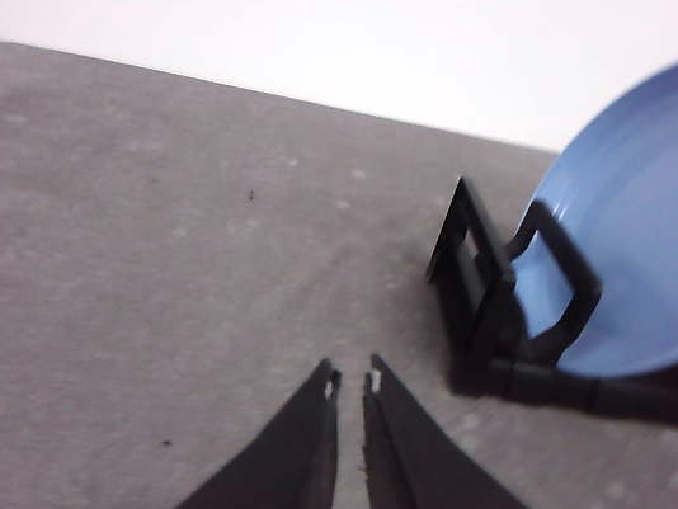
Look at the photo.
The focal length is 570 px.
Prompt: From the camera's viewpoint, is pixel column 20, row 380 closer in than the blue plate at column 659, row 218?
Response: Yes.

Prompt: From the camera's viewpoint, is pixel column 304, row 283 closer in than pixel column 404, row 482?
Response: No.

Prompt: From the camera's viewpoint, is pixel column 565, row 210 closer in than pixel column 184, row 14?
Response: Yes.

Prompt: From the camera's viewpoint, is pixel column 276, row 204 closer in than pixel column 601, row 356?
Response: No.

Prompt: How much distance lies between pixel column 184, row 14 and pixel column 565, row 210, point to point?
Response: 49.6 cm.

